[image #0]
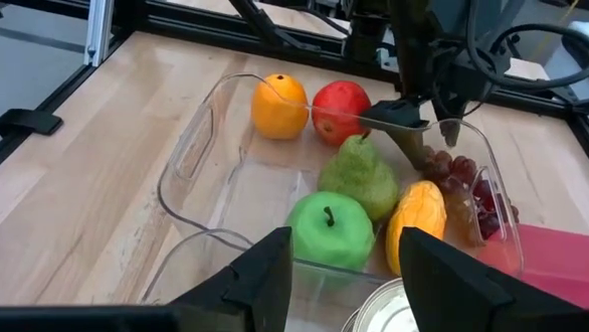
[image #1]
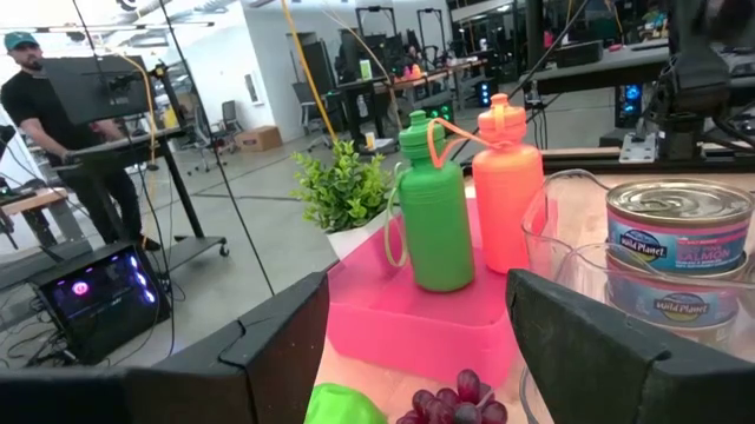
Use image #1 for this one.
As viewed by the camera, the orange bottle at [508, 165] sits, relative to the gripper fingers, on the right.
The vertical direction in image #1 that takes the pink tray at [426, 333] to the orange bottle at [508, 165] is up.
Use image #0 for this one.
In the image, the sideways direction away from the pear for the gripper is left.
